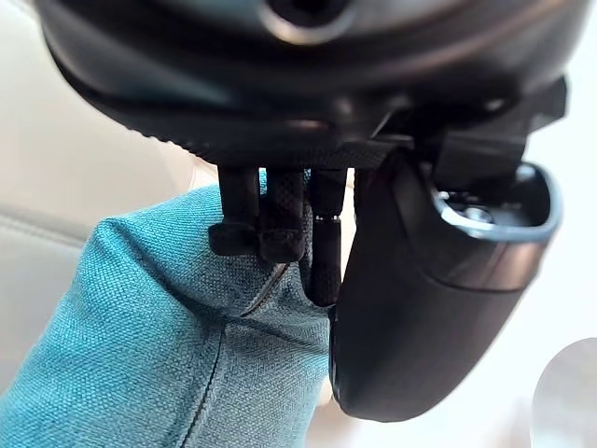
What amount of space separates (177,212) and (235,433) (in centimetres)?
9.1

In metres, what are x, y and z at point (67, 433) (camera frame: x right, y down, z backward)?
(-0.080, 0.064, -0.090)

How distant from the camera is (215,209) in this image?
0.12m

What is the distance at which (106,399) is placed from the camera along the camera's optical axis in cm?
9.5

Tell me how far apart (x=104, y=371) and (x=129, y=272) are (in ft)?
0.12

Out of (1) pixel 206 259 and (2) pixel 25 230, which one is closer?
(1) pixel 206 259

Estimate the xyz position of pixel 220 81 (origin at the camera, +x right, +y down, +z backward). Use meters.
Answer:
(-0.015, -0.027, -0.046)

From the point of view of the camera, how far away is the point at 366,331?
0.07 m

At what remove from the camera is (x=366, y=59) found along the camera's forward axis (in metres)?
0.04

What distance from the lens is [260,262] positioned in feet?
0.37

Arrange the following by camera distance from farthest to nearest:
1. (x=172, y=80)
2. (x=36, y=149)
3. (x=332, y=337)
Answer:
1. (x=36, y=149)
2. (x=332, y=337)
3. (x=172, y=80)

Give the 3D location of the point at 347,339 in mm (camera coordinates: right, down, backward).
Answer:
(10, 26, -73)

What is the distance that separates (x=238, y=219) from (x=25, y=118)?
340mm

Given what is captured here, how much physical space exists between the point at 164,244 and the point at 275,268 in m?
0.05

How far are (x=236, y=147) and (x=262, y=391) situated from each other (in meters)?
0.10

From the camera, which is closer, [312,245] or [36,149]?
[312,245]

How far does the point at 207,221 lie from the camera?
11.4 centimetres

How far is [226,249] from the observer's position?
0.10m

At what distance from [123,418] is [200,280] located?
0.05 metres

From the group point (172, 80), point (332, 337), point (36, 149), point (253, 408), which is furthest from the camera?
point (36, 149)

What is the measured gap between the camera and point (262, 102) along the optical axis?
0.05 meters

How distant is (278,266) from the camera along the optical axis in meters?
0.12

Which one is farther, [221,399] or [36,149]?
[36,149]
